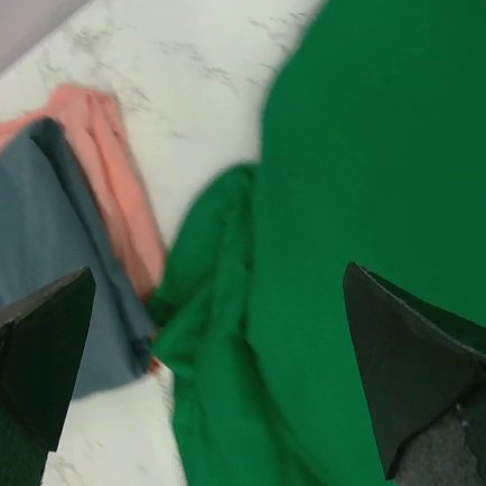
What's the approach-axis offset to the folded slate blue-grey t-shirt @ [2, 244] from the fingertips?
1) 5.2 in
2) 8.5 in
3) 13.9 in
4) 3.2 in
1
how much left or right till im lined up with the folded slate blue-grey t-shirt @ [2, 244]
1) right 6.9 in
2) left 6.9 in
2
